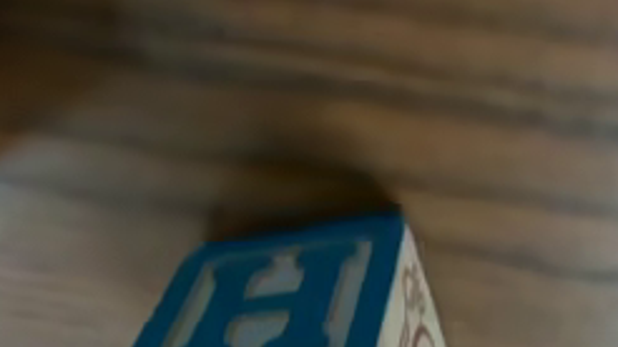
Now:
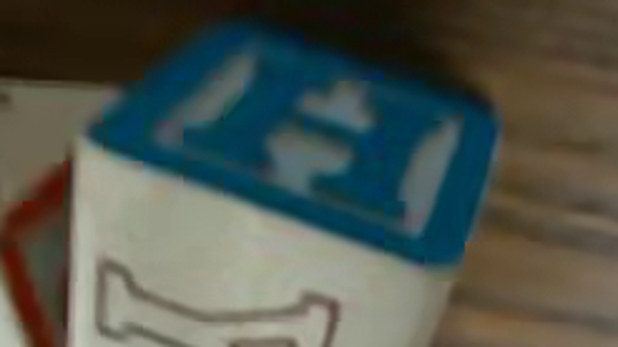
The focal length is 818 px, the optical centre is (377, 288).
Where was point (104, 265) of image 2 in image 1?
moved
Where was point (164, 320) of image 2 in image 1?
moved
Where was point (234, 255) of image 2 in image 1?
moved
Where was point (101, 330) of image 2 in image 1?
moved
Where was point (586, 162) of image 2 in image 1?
out of view
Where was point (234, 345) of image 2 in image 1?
moved
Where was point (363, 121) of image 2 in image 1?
moved
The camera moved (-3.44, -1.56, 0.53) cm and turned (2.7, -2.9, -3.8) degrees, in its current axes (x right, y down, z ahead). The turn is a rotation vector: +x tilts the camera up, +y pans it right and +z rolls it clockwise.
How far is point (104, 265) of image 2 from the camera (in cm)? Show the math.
Match in image 1: it moved, so can't triangulate
Depth by eye ~ 6.4 cm
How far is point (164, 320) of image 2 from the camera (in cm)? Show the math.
Match in image 1: it moved, so can't triangulate
Depth by eye ~ 6.5 cm
